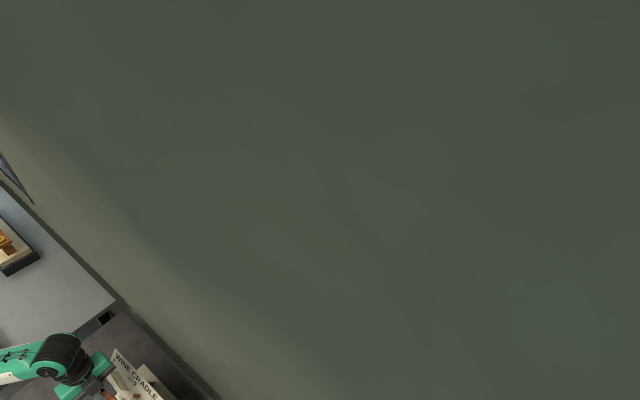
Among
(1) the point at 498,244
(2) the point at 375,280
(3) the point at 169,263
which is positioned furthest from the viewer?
(3) the point at 169,263

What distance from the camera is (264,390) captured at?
82.0 centimetres

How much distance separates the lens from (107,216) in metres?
0.812

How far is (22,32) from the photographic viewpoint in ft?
1.692

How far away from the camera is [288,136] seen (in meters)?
0.293

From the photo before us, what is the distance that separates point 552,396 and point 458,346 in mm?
78

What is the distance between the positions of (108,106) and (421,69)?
46.7 centimetres

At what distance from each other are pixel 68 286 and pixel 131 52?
1317mm

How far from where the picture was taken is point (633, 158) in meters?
0.161

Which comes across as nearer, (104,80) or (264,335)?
(104,80)

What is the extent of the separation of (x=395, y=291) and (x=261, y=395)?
0.731m

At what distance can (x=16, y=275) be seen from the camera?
1282mm

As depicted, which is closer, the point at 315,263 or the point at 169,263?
the point at 315,263

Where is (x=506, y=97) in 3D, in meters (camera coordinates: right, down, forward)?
(0.102, -0.056, 0.179)

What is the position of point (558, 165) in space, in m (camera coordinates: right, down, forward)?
(0.133, -0.019, 0.182)

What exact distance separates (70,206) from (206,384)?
32.97 inches

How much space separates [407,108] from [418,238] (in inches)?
4.28

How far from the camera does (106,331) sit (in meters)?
1.250

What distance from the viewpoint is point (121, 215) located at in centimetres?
73.6

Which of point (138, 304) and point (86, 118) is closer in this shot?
point (86, 118)

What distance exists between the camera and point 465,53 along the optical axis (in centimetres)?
17.9

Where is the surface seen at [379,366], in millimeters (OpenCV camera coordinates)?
(76, 213, 417)

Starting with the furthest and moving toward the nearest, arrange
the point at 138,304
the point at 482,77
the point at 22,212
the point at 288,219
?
1. the point at 22,212
2. the point at 138,304
3. the point at 288,219
4. the point at 482,77
